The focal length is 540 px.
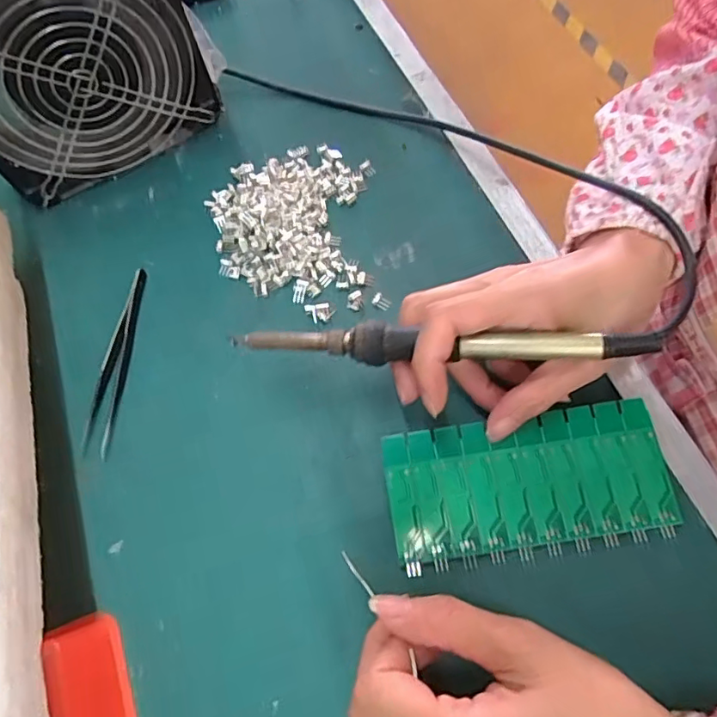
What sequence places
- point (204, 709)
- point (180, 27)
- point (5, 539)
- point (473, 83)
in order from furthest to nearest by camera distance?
1. point (473, 83)
2. point (180, 27)
3. point (204, 709)
4. point (5, 539)

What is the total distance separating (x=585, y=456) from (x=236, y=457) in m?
0.185

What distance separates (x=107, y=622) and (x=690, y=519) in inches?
11.52

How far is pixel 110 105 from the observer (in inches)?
13.43

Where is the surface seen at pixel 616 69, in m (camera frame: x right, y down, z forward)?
(0.691, -0.774, 1.411)

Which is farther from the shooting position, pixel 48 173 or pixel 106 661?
pixel 48 173

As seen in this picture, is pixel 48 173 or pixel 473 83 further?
pixel 473 83

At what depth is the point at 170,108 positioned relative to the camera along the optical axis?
364mm

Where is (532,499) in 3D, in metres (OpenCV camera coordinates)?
(0.088, 0.071, 0.275)

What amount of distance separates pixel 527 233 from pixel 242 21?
1.023 ft

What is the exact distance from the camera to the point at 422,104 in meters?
0.388

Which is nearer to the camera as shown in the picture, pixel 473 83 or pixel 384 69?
pixel 384 69

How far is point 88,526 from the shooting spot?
0.295 meters

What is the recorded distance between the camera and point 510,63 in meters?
1.724

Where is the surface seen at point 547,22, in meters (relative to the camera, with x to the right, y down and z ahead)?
(0.609, -1.084, 1.700)

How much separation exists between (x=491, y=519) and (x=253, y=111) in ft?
1.088

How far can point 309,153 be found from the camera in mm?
382

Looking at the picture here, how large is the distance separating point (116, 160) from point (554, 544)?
1.206ft

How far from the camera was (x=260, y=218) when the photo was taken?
0.349 m

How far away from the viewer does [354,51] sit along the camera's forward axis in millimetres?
419

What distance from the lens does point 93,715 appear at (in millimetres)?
244

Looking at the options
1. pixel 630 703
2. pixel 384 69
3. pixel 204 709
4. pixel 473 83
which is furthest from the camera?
pixel 473 83

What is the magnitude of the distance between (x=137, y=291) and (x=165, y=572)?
16.7 centimetres
